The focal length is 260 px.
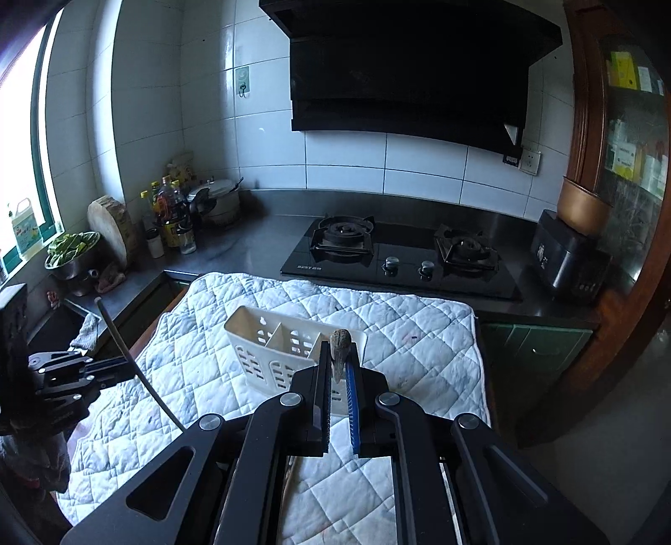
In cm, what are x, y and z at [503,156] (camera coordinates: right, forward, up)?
(68.8, 78.4, 52.6)

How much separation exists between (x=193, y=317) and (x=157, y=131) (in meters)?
0.940

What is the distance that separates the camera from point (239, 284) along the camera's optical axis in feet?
2.147

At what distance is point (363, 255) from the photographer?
82.7cm

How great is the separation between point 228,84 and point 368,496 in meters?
1.400

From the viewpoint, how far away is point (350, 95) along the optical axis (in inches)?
28.58

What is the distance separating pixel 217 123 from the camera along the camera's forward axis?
93.2 cm

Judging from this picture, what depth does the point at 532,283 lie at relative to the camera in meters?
0.697

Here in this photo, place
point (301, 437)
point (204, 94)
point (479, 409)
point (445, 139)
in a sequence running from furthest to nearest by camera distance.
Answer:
point (204, 94) → point (445, 139) → point (479, 409) → point (301, 437)

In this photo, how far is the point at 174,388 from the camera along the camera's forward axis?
39.4 centimetres

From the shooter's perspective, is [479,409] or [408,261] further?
[408,261]

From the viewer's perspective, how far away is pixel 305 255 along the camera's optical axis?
0.822 metres

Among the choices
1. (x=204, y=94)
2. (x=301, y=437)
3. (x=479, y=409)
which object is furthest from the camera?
(x=204, y=94)

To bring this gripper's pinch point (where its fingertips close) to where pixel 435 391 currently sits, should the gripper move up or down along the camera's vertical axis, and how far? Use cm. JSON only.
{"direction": "down", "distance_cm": 14.9}

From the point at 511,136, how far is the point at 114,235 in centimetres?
149.8

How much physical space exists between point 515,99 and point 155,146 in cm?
148.1

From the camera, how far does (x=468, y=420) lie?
64 mm

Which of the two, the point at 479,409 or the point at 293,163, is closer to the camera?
the point at 479,409

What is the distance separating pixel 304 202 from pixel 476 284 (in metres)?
0.767

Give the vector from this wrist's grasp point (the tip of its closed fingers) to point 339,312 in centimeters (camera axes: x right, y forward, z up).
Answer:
(1.0, 44.4, -2.2)

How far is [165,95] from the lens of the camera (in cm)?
75.3

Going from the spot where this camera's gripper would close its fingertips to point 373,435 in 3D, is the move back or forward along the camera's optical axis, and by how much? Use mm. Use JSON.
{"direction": "back", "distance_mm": 61}

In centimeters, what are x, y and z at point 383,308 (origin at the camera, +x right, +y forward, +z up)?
(11.3, 58.0, -5.3)

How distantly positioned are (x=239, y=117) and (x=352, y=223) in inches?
27.94

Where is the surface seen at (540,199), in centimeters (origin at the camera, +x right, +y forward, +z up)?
(91.8, 82.8, 38.2)

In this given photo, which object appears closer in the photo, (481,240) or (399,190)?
(481,240)

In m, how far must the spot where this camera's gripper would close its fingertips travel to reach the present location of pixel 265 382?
0.296
